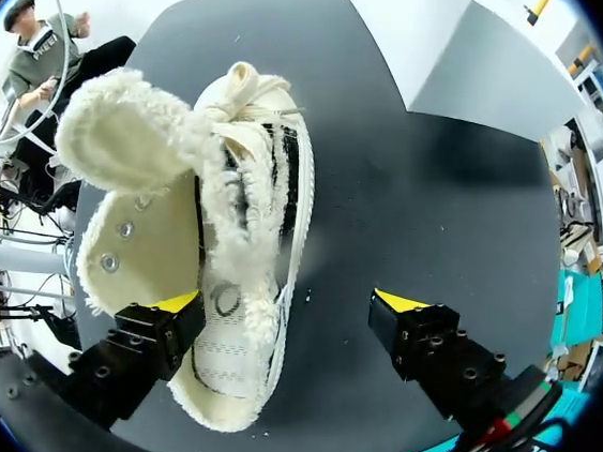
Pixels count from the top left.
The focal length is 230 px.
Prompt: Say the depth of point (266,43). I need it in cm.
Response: Somewhere near 20.2 centimeters.

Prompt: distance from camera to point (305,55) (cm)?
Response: Roughly 19.8 centimeters.

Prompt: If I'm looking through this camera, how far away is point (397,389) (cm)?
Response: About 14.7 centimeters.

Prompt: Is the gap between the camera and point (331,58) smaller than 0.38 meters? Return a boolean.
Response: true

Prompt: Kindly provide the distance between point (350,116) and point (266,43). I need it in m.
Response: About 0.148 meters, straight-line.

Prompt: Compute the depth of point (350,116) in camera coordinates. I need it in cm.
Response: I'd say 18.5 centimeters.

